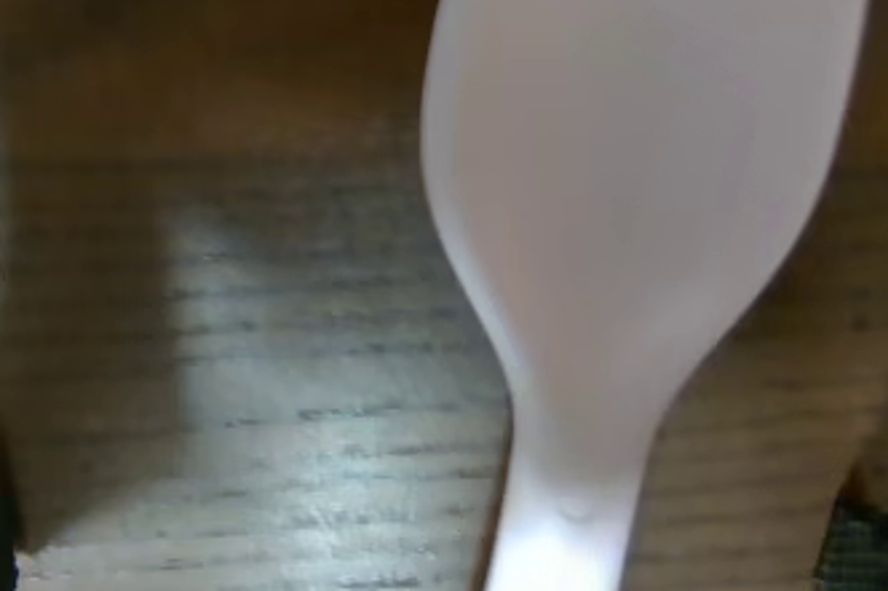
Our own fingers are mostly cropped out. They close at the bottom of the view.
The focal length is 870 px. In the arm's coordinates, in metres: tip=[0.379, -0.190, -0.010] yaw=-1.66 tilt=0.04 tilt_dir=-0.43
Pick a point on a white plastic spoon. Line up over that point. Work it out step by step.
White plastic spoon: pixel (651, 17)
Spot straight below the gripper: (407, 546)
Gap right in the image ~ 0.019 m
Gap up in the image ~ 0.059 m
Image right, in the arm's axes = (cos(yaw), sin(yaw)) = (cos(-1.66), sin(-1.66)) = (-0.089, -0.996)
Image up, in the arm's axes = (-sin(yaw), cos(yaw)) = (0.996, -0.089)
Move = gap right * image right + gap up * image up = 0.019 * (-0.089, -0.996) + 0.059 * (0.996, -0.089) = (0.057, -0.024) m
Target = tip + move = (0.379, -0.190) + (0.057, -0.024) = (0.436, -0.214) m
Length of the move = sqrt(0.057**2 + (-0.024)**2) = 0.062 m
Lined up before moving (within 0.02 m)? 0.062 >= 0.02, so no
